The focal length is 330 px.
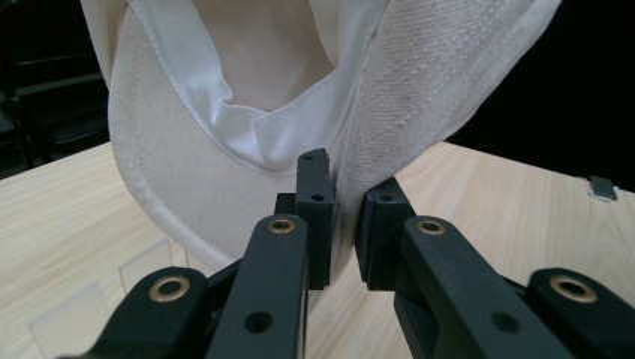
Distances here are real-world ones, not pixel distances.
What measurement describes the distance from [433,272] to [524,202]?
34.6 cm

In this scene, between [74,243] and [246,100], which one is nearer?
[246,100]

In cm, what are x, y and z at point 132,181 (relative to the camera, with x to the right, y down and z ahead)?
(-8.8, 0.1, 15.4)

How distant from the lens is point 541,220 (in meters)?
0.319

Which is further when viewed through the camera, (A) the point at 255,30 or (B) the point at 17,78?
(B) the point at 17,78

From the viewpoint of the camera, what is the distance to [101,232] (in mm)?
282

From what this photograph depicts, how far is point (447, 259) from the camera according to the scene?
0.211 ft

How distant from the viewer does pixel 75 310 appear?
0.176 metres

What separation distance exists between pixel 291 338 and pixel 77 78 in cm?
132.3

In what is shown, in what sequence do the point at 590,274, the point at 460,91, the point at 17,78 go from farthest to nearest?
the point at 17,78, the point at 590,274, the point at 460,91

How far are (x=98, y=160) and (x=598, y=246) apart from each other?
52.8 cm

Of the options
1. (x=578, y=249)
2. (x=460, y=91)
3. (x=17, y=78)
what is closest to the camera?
(x=460, y=91)

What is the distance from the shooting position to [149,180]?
6.26 inches

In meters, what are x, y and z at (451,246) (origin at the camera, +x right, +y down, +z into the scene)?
(0.028, 0.014, 0.069)

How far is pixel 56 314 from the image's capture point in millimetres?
169

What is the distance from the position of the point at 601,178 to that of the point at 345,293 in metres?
0.368

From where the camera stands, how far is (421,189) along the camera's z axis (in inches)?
14.12

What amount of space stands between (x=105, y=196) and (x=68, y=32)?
3.178 ft

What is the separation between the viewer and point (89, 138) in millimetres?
999

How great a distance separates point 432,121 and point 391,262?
3.9 centimetres

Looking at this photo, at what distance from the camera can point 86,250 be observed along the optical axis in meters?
0.263

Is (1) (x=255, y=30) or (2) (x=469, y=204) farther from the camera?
(2) (x=469, y=204)

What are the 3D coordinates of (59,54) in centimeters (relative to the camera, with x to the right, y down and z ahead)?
(-78.9, -38.3, 98.4)
